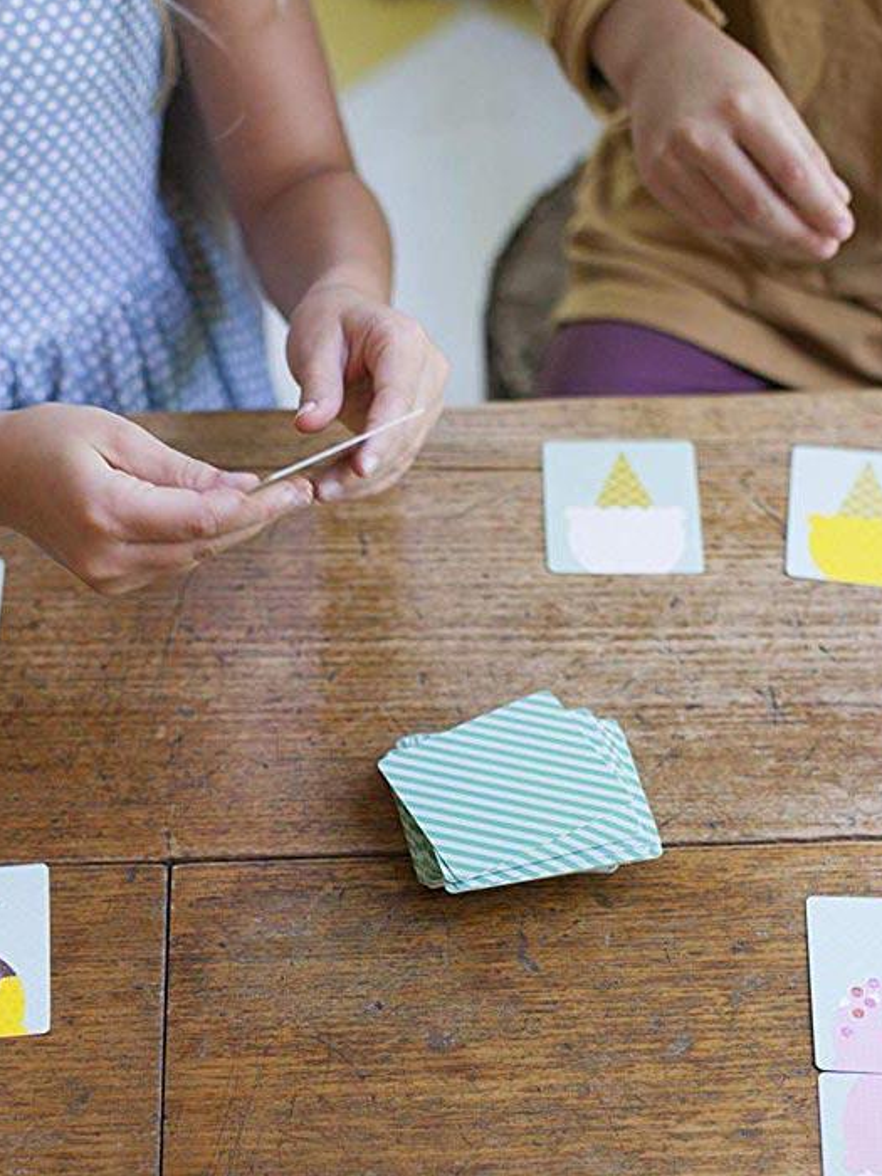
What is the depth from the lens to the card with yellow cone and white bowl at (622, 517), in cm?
104.4
